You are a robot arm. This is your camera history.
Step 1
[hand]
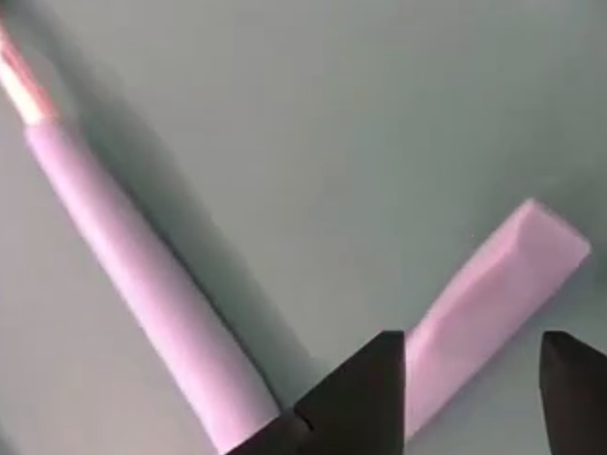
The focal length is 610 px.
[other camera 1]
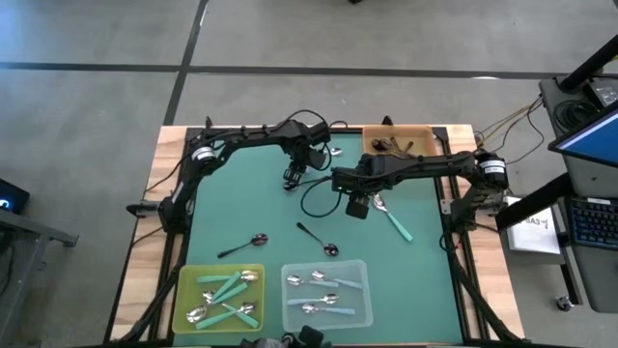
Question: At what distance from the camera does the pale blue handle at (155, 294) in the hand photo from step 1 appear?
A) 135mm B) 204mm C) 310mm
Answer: A

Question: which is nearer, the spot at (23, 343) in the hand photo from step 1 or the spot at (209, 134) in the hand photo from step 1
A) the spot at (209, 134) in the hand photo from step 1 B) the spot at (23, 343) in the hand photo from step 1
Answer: A

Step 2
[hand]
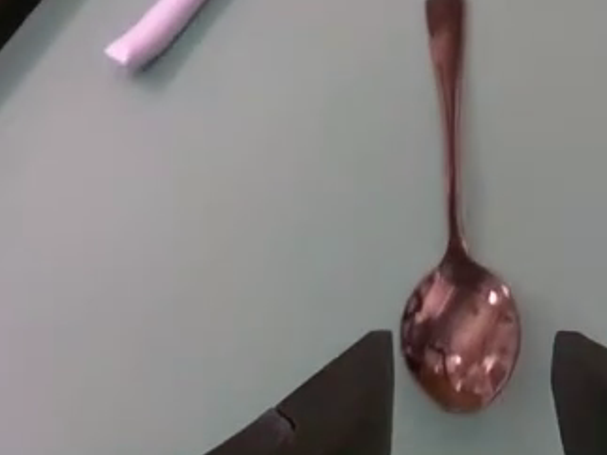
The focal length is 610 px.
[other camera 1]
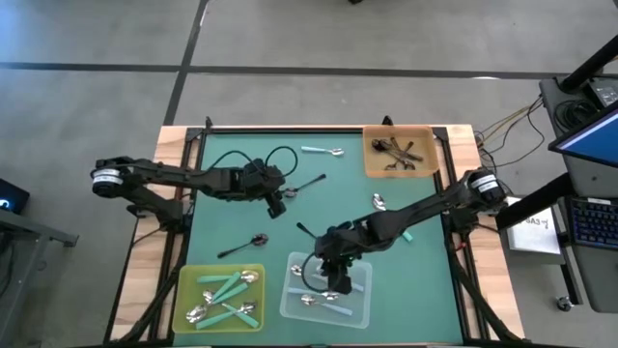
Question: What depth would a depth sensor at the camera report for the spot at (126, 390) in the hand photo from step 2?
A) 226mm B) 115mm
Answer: A

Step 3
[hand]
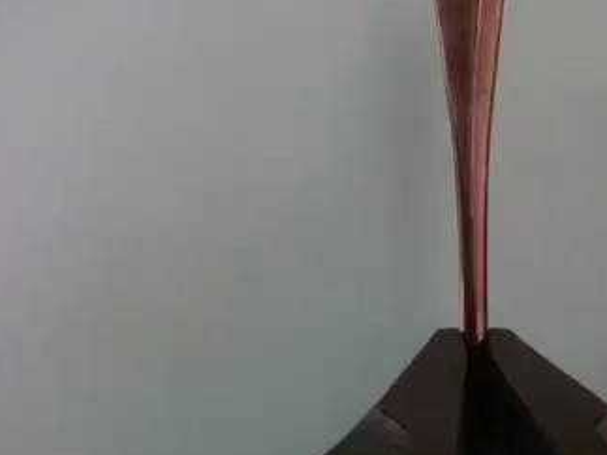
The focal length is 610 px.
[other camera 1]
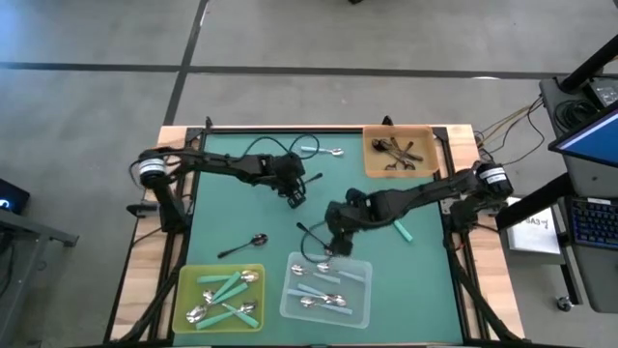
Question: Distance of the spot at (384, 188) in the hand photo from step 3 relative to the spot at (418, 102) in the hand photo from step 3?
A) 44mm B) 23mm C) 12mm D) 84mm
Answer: B

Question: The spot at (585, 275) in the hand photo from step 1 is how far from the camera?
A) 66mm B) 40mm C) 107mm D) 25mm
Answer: C

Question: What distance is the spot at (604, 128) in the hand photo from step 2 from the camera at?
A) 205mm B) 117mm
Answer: A

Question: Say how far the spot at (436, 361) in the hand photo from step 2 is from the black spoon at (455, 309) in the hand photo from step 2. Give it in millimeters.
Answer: 17mm.

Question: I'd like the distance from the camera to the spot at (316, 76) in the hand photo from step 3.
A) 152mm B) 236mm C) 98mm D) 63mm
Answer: A

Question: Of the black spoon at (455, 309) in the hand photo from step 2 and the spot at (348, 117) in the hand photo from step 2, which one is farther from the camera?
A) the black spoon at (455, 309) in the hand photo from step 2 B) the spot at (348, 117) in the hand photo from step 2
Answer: B

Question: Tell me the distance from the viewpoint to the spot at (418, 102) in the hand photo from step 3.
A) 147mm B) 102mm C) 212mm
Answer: A

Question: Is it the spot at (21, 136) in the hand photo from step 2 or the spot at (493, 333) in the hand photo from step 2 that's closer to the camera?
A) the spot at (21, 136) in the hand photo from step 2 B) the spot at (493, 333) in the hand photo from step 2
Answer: B

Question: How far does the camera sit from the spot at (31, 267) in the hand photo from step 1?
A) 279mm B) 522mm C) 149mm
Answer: C

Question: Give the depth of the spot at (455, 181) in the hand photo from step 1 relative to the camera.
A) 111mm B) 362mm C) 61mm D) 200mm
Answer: A

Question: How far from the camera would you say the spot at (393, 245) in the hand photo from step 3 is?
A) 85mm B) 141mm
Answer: B

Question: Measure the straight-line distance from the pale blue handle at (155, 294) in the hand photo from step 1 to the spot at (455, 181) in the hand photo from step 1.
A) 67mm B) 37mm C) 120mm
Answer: A

